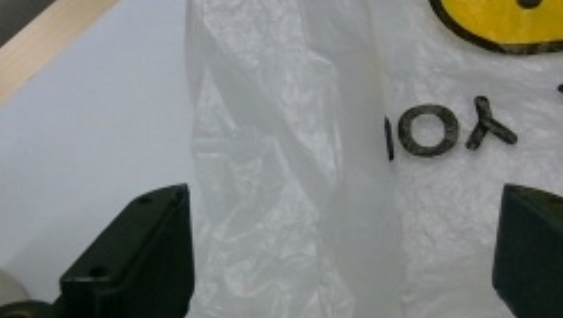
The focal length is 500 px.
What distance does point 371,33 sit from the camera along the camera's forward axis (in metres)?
0.242

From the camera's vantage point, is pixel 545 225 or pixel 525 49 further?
pixel 525 49

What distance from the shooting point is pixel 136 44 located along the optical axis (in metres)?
0.330

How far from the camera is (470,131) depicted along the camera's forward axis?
0.222 meters

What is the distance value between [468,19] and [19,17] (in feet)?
5.952

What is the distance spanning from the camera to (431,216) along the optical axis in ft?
0.682

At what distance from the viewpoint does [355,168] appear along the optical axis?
0.219 meters

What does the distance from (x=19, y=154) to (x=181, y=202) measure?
0.843 feet

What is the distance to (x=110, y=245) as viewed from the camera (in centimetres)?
7.9

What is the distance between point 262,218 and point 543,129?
13.0cm

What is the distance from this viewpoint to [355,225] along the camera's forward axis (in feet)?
0.695

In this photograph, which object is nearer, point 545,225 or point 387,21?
point 545,225

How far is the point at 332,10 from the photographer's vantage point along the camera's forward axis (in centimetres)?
24.1

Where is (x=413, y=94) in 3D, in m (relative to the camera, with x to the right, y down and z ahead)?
(0.062, -0.030, 0.233)

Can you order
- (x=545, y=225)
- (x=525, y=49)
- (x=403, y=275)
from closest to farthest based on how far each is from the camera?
(x=545, y=225)
(x=403, y=275)
(x=525, y=49)

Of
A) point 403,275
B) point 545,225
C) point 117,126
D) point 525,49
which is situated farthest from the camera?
point 117,126

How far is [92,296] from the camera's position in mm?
67

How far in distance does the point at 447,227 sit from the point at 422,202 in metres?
0.016

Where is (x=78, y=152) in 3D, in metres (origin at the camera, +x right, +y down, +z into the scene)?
(-0.118, -0.004, 0.296)

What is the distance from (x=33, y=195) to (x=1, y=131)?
2.66 inches

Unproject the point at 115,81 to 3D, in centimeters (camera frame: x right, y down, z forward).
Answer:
(-10.3, -4.8, 31.8)

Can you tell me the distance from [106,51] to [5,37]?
158.4cm

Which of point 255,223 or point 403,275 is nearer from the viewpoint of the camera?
point 403,275
